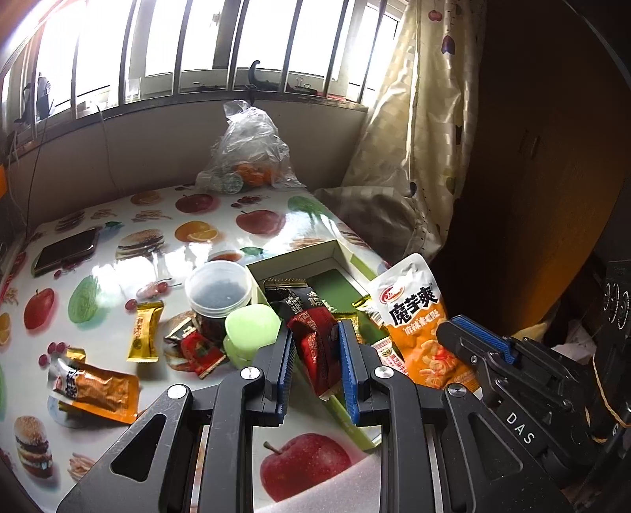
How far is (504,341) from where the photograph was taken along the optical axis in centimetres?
12.1

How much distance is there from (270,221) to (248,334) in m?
0.281

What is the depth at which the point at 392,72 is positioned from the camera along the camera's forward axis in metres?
0.563

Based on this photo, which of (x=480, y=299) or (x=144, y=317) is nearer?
(x=144, y=317)

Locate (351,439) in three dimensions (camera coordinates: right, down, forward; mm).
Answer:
(36, 168, 187)

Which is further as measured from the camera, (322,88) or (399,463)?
(322,88)

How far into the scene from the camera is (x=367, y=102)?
654 millimetres

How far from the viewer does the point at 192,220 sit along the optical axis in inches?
15.88

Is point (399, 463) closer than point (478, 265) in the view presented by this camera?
Yes

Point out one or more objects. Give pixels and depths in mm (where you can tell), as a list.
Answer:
- orange packet [94, 388]
- green jar [250, 331]: 193 mm
- open green box [315, 257]: 356 mm
- dark red snack packet [315, 347]: 102 mm
- clear jar [219, 296]
- phone [65, 250]

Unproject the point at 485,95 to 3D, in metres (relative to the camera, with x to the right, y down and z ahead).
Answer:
(0.548, -0.539, 0.478)

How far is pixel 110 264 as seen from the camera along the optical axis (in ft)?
0.935

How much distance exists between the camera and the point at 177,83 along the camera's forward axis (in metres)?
0.379

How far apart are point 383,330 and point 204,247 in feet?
0.944

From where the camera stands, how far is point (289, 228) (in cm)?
42.6

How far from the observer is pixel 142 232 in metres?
0.353

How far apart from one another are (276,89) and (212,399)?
70.0cm

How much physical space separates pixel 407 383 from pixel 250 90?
0.655 meters
